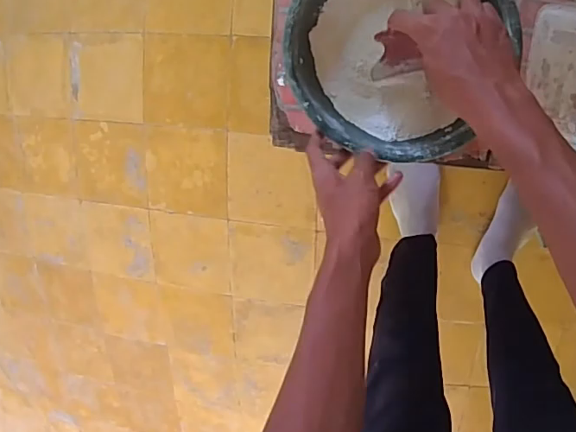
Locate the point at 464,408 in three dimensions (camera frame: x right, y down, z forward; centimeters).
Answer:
(45.0, 51.7, 128.8)

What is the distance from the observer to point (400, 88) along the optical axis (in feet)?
1.951

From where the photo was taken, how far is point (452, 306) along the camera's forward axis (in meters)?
1.184

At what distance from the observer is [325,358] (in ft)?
1.361

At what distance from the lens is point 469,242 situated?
1.082 meters

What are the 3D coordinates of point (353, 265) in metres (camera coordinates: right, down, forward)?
(0.058, 0.044, 0.469)

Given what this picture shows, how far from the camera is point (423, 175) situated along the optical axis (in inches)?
39.00

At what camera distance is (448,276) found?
1149mm

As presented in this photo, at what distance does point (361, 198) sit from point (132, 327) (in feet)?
3.540

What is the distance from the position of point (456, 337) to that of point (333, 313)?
89.5cm

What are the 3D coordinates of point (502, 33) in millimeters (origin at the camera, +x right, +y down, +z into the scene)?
(182, -161, 417)

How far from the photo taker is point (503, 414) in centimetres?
69.1

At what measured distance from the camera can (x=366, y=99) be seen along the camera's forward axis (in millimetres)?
608

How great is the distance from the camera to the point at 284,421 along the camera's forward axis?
0.384 meters
